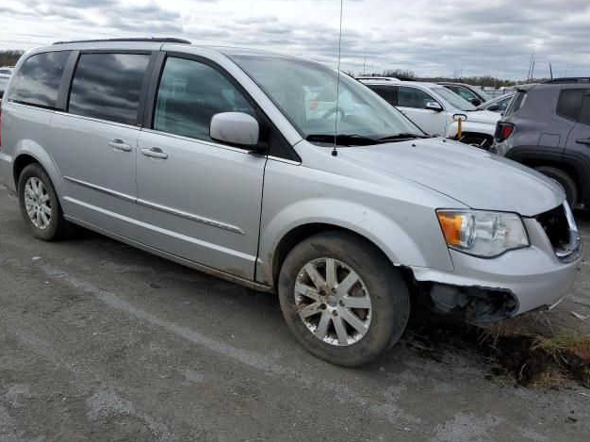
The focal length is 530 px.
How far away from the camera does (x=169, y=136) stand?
3.68 m

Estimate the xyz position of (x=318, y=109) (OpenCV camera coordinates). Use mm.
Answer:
(155, -744, 3515)

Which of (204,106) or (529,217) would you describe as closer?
(529,217)

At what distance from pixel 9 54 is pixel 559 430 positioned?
51.0 m

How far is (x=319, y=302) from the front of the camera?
3.07 metres

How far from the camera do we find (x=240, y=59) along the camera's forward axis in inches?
140

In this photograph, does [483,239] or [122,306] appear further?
[122,306]

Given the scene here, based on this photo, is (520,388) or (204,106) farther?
(204,106)

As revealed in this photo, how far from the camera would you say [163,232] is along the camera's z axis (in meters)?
3.78

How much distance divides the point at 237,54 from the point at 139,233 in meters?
1.51

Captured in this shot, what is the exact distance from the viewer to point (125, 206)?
4016mm

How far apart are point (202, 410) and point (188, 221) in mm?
1358

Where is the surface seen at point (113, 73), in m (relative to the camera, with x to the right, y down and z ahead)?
(-1.44, -1.17, 4.16)

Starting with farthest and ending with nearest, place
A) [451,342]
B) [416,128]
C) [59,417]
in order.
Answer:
[416,128] → [451,342] → [59,417]

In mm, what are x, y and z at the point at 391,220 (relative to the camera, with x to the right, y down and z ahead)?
(504, -5, 2740)

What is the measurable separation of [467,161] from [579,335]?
53.6 inches

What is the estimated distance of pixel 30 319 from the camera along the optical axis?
3540mm

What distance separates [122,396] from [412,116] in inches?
396

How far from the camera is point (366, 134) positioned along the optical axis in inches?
139

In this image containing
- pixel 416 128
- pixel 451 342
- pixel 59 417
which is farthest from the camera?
pixel 416 128

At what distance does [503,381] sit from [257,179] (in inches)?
72.7

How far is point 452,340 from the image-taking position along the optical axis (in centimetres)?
347

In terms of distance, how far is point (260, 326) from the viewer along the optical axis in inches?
141
